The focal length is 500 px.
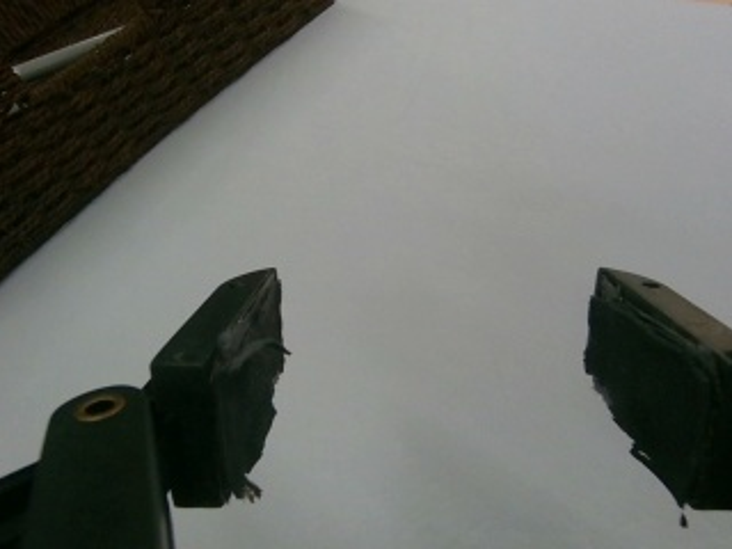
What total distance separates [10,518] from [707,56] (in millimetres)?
337

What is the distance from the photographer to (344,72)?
33.8 cm

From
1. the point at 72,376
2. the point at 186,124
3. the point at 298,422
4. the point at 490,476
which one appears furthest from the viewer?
the point at 186,124

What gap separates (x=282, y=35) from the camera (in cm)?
37.5

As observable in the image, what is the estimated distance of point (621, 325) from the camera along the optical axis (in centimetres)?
8.6

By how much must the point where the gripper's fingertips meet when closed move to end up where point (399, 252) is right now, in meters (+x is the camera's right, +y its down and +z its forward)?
(0.002, -0.017, 0.130)

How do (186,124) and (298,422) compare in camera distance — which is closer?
(298,422)

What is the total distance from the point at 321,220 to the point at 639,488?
0.186 metres

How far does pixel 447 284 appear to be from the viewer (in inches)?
8.80

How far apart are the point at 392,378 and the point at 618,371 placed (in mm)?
126

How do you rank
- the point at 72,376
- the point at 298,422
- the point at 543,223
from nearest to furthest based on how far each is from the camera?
the point at 298,422 < the point at 543,223 < the point at 72,376

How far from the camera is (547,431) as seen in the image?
0.583 feet

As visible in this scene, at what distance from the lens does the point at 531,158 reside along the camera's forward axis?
251mm

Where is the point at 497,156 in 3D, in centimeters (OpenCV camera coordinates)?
(7.0, -6.2, 25.9)

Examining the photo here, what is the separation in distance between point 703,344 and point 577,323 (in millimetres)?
134

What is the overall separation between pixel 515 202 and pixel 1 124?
0.273 meters

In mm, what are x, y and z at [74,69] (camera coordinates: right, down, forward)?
(-163, -115, 286)

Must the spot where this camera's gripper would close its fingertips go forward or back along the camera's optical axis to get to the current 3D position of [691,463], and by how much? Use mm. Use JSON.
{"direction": "back", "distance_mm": 43}

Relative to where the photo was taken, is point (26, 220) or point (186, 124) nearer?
point (26, 220)

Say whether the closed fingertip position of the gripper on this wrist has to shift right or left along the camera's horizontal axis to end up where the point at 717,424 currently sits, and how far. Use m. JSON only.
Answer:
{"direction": "right", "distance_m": 0.034}

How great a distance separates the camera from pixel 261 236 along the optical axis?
273mm

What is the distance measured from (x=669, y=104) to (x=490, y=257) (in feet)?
0.426

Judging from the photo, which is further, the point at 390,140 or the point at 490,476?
the point at 390,140

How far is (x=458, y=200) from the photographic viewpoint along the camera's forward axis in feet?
0.818

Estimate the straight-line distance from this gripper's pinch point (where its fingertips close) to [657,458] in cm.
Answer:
5.3

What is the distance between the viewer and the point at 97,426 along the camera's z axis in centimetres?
6.6

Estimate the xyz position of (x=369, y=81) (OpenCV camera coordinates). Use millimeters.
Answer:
(3, -126, 325)
